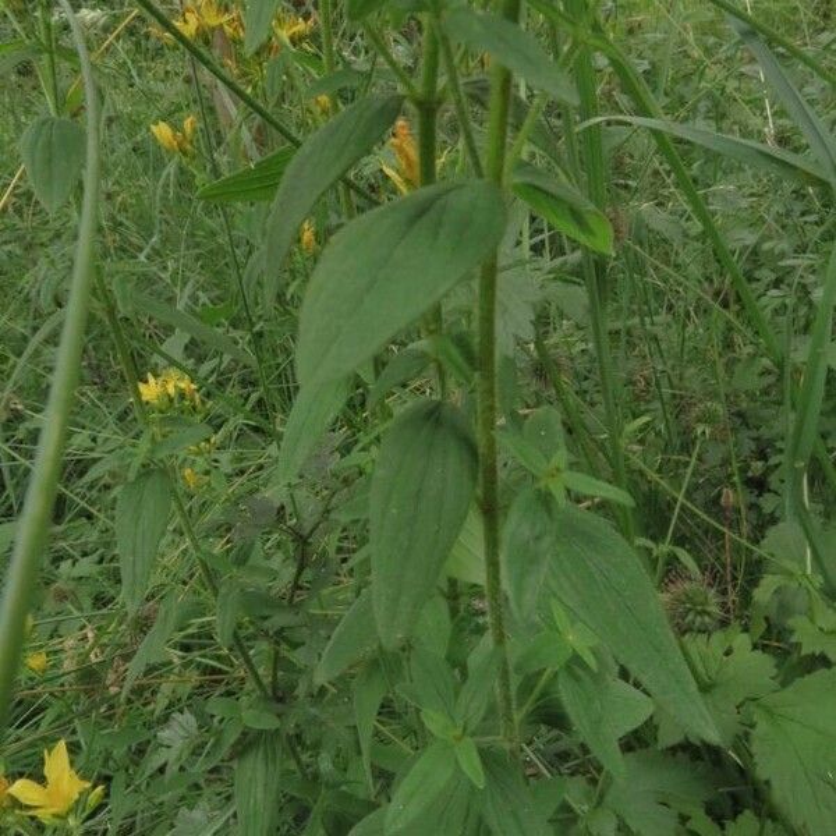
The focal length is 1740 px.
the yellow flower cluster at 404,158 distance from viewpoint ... 37.6 centimeters
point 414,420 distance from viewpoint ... 32.0 centimeters
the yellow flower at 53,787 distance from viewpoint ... 43.0 centimeters
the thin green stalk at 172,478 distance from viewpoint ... 43.8 centimeters
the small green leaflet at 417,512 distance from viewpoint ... 30.6 centimeters
